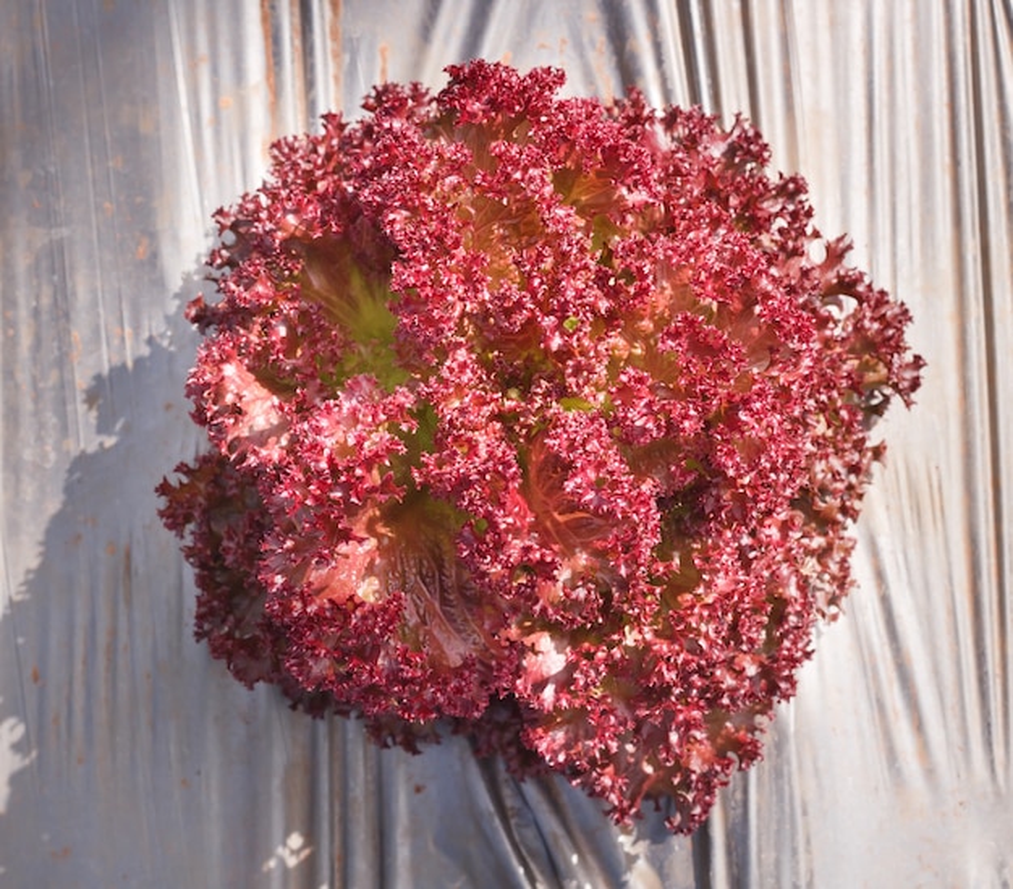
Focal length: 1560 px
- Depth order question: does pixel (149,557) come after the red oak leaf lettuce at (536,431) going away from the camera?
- Yep.
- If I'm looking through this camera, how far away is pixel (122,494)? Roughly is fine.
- 66 centimeters.
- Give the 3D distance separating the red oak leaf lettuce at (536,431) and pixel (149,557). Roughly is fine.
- 24 centimeters.
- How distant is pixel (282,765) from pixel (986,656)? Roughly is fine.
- 30 centimeters.
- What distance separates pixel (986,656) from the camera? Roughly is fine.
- 66 centimeters.
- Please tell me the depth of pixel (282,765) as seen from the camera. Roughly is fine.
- 65 centimeters.
